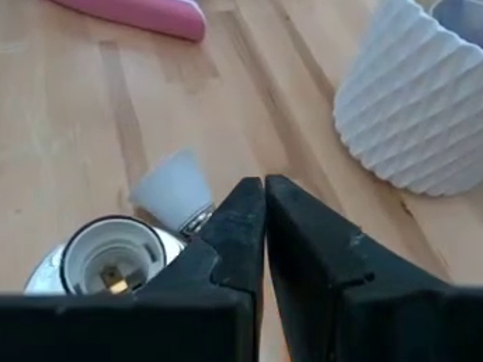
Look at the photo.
Input: Which direction, left or right, aligns the end effector with the white ribbed pen cup at (442, 104)?
A: left
B: right
Output: B
